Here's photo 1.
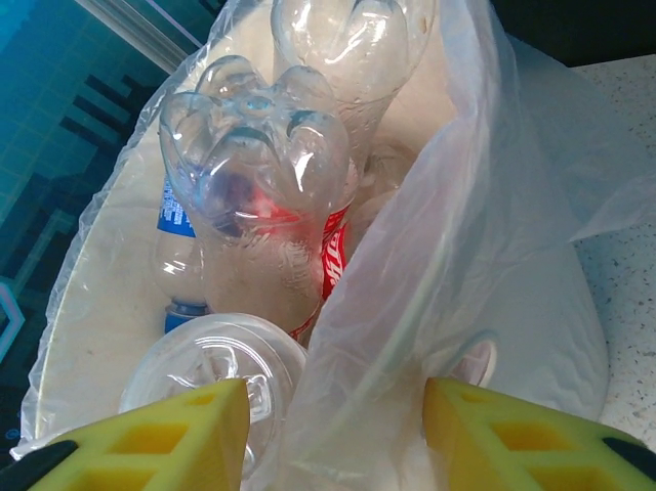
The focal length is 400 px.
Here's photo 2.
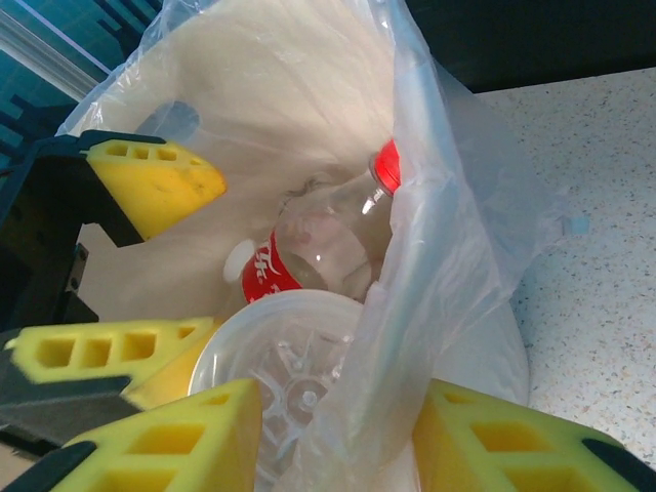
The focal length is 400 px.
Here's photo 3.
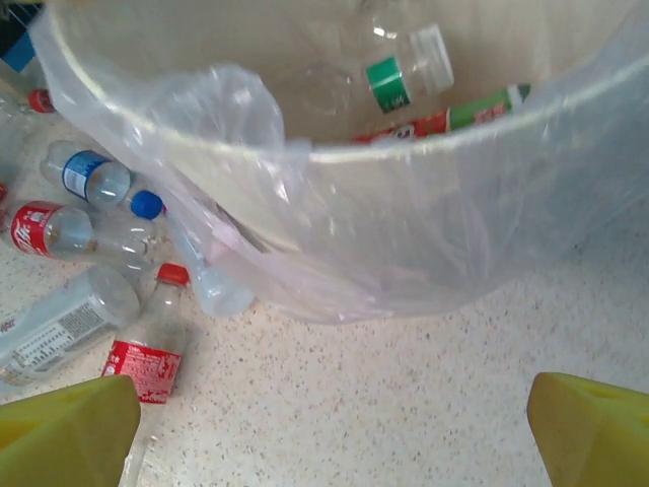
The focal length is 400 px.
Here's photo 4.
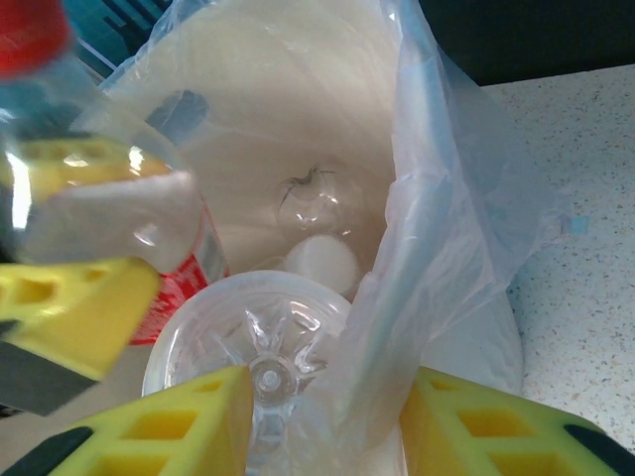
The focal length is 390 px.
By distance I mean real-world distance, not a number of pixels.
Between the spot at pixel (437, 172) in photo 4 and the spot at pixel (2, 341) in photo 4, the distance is one hundred fourteen millimetres.
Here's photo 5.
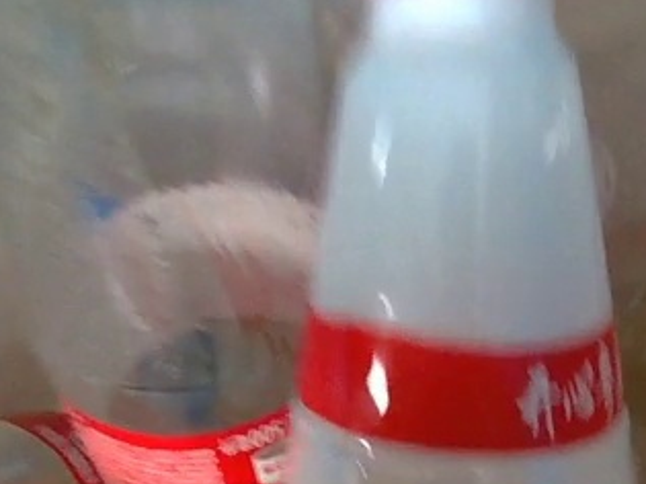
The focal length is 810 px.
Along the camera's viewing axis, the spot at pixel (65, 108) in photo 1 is six hundred seventy-two millimetres out.
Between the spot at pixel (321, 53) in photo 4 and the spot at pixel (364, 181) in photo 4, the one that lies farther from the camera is the spot at pixel (364, 181) in photo 4.
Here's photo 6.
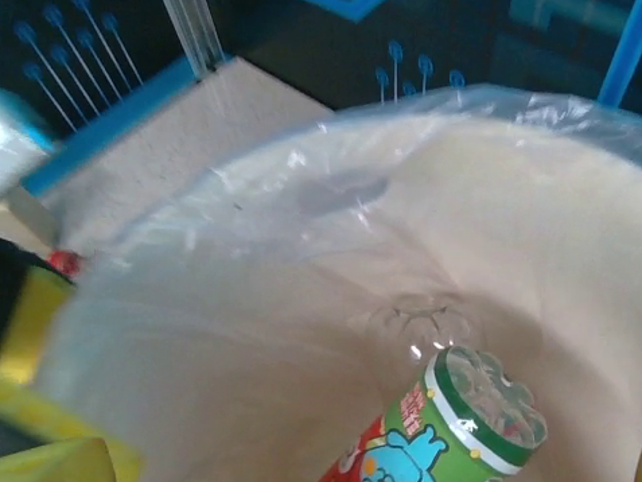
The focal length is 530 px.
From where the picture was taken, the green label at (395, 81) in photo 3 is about two hundred fifty-three millimetres away.
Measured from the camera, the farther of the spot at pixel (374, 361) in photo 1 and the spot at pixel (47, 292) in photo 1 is the spot at pixel (47, 292) in photo 1.
